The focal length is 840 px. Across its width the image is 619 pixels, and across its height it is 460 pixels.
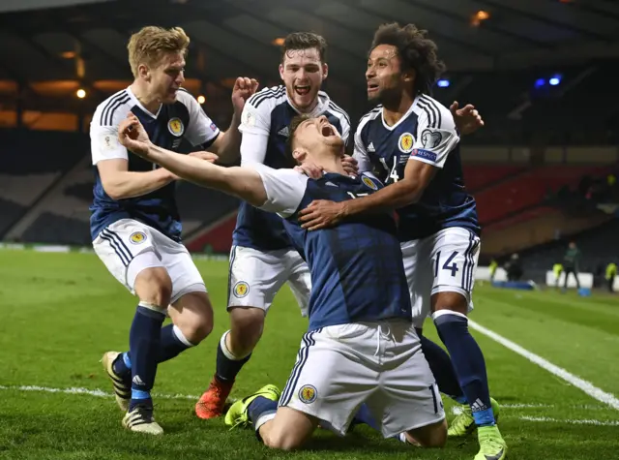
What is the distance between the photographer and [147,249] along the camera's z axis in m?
4.85

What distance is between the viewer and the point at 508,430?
496 centimetres

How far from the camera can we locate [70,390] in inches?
233

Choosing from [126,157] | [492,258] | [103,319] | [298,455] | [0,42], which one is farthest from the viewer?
[0,42]

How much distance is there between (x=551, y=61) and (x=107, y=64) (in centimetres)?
2001

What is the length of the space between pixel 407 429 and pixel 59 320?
755 centimetres

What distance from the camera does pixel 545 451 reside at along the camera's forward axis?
4.20 metres

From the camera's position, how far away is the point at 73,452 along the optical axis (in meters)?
3.79

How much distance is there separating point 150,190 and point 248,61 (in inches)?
1326

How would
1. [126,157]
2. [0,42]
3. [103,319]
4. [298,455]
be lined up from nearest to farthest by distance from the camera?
[298,455] → [126,157] → [103,319] → [0,42]

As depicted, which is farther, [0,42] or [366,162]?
[0,42]

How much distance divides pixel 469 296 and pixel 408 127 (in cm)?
98

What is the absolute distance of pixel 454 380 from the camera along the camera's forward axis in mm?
4801

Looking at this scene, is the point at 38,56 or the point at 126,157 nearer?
the point at 126,157

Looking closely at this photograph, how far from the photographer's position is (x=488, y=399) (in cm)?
410

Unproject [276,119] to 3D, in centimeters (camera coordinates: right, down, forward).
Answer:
(-21, -69, 529)

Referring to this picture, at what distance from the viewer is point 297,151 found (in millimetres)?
4320

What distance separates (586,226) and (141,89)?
29.5 metres

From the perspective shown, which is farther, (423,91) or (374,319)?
(423,91)

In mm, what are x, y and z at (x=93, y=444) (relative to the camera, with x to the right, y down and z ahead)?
(-1033, 1022, 4023)

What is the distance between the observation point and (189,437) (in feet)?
14.3

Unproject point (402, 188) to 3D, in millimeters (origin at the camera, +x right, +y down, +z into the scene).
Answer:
(466, -207, 4199)

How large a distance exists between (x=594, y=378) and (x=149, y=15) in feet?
83.8
